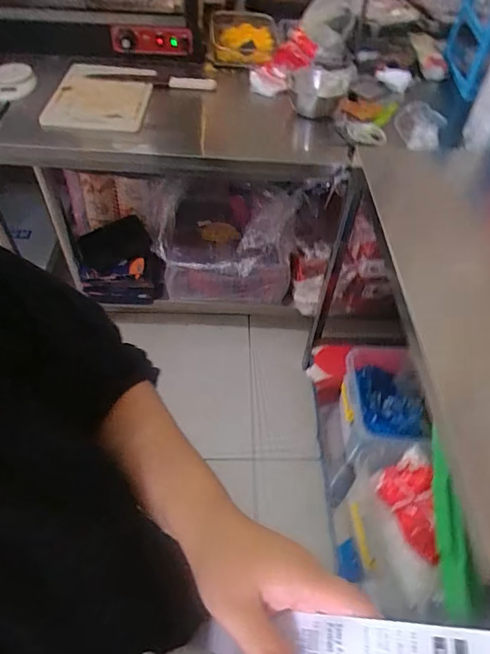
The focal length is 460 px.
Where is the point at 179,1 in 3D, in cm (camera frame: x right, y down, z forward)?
(-19.6, -97.7, 137.2)

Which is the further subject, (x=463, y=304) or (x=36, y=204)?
(x=463, y=304)

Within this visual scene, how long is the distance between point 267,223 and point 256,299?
0.32 metres

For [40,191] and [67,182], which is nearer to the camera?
[40,191]

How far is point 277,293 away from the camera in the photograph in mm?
1630

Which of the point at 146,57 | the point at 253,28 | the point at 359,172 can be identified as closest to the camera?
the point at 359,172

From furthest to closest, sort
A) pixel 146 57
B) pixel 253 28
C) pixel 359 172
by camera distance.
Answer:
pixel 253 28 → pixel 146 57 → pixel 359 172

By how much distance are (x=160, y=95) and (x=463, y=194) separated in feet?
3.00

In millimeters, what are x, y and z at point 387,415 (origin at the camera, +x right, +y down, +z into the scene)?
(357, 221, 1147)

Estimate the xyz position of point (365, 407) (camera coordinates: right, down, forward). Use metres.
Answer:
(0.319, 0.213, 1.211)

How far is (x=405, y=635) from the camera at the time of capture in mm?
243

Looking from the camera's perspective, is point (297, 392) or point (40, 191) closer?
point (40, 191)

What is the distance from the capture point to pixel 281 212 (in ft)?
4.71

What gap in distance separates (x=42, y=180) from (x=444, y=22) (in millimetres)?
1417

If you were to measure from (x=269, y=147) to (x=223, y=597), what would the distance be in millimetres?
1282

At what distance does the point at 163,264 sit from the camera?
4.930 feet

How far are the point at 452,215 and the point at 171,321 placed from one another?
1.07 metres

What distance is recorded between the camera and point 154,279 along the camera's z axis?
155.7 centimetres

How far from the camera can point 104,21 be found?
1390mm

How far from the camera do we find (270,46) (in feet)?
4.88

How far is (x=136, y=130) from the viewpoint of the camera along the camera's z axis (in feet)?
3.86

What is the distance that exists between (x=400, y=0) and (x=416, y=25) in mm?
122

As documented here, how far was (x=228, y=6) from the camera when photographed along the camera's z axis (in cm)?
166.0
